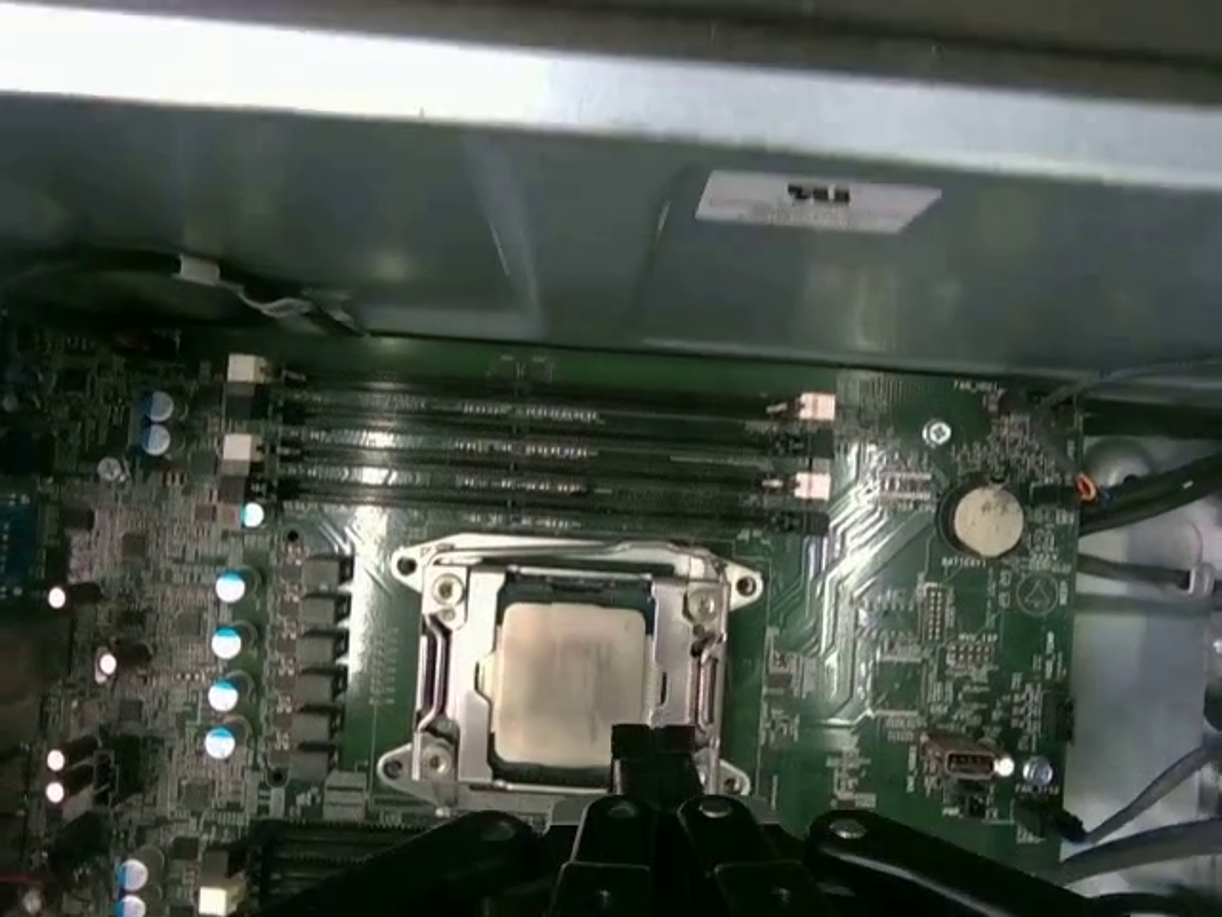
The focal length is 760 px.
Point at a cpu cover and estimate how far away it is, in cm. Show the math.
Position in the image: (575, 566)
Edge pixels: (419, 669), (722, 689)
Span in pixels = √((722 - 419)² + (689 - 669)²) = 304 px
Real span ≈ 8.2 cm
Depth = focal length × real span / span in pixels = 760 × 8.2 / 304 = 20.5 cm
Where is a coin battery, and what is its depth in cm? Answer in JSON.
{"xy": [984, 518], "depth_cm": 20.9}
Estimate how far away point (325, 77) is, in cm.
6.2
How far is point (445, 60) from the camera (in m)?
0.062
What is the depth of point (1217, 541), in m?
0.234
